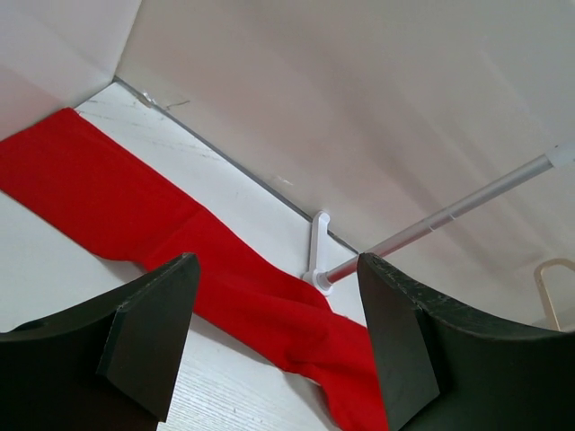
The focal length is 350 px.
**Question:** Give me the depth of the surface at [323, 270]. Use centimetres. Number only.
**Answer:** 68.4

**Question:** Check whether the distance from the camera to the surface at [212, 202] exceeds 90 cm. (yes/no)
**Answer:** no

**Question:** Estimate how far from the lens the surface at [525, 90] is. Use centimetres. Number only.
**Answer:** 56.8

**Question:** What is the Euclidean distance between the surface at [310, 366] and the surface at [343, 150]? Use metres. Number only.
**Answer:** 0.393

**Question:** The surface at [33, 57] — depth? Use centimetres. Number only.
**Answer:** 39.2

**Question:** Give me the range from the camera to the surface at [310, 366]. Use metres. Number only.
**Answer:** 0.543

